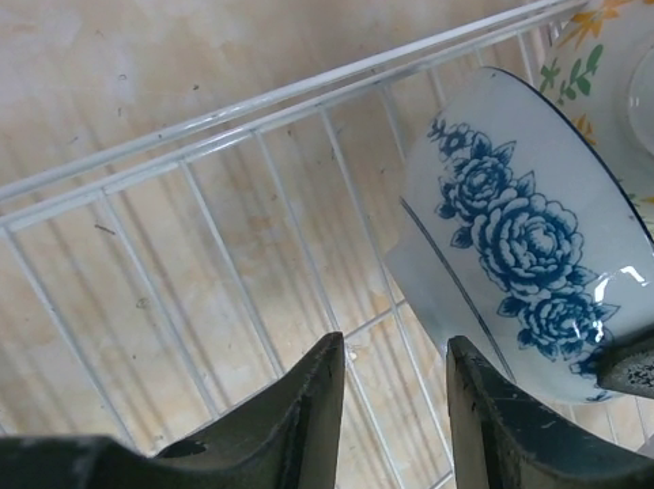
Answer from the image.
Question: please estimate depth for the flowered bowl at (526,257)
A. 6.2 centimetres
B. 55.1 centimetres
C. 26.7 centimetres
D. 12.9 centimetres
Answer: D

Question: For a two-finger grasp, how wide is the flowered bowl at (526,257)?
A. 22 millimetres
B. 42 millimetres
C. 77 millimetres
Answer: C

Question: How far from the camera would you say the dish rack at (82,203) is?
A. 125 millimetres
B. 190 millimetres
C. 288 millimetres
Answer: B

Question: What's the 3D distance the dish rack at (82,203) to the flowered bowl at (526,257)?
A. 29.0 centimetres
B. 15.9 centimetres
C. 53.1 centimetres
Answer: B

